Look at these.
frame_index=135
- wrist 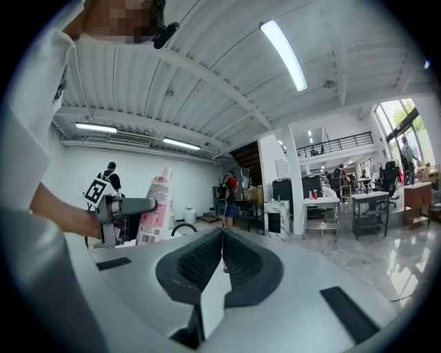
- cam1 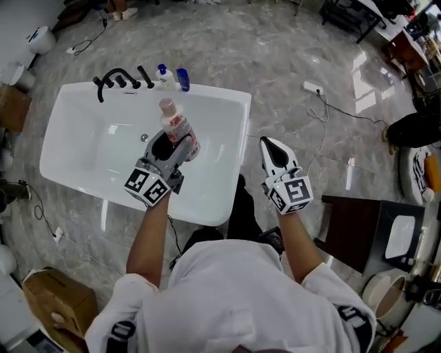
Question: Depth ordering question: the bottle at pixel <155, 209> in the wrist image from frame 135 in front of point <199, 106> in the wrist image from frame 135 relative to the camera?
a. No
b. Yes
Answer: b. Yes

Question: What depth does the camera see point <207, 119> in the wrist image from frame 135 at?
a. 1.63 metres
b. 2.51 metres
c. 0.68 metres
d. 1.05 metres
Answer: b. 2.51 metres

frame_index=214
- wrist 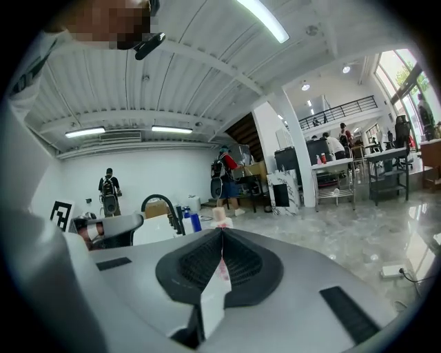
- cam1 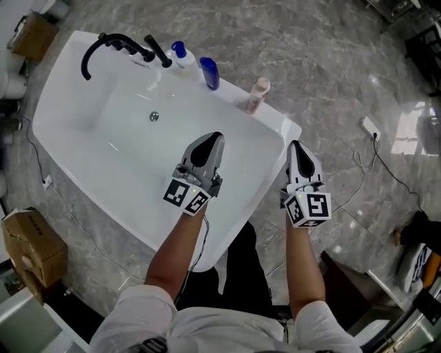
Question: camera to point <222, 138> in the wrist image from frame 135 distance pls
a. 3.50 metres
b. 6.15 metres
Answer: a. 3.50 metres

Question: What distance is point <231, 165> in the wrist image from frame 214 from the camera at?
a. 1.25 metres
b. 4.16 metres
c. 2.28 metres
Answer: c. 2.28 metres

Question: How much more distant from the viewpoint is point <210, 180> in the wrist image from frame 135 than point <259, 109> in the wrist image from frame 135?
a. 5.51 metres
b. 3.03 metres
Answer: b. 3.03 metres

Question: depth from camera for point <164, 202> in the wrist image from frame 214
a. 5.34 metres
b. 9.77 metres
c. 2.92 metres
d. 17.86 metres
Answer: c. 2.92 metres

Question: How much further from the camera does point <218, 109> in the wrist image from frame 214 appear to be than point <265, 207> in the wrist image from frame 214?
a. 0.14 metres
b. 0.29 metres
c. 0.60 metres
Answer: c. 0.60 metres

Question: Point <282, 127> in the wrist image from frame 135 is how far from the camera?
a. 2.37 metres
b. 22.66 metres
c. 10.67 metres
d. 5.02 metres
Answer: a. 2.37 metres

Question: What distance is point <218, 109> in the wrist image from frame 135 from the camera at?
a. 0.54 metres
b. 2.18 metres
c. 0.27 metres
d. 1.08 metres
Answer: b. 2.18 metres

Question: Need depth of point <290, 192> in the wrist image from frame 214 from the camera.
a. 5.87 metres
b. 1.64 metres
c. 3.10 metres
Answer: b. 1.64 metres

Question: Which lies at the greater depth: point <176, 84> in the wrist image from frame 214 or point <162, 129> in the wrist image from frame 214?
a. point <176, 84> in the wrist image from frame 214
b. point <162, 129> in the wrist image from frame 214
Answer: b. point <162, 129> in the wrist image from frame 214

